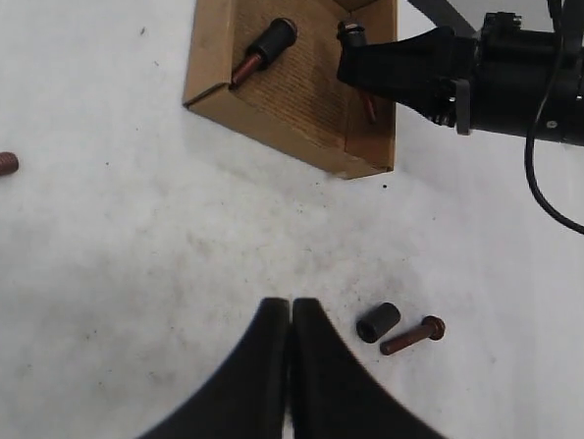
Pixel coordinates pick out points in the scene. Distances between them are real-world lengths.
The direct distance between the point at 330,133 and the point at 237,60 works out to 9 cm.
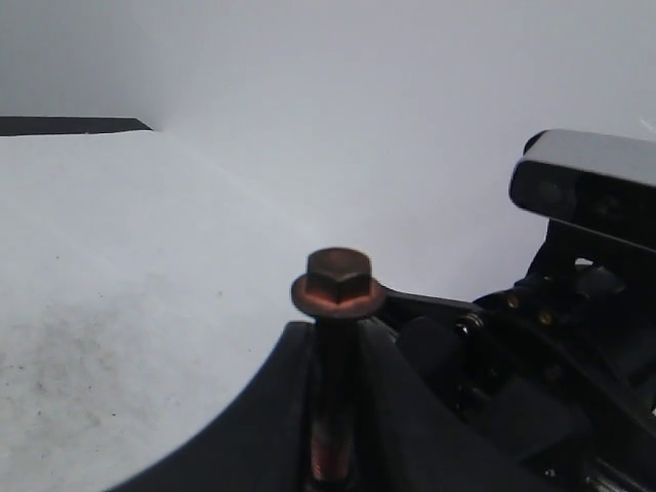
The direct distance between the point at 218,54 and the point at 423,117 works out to 35 cm.
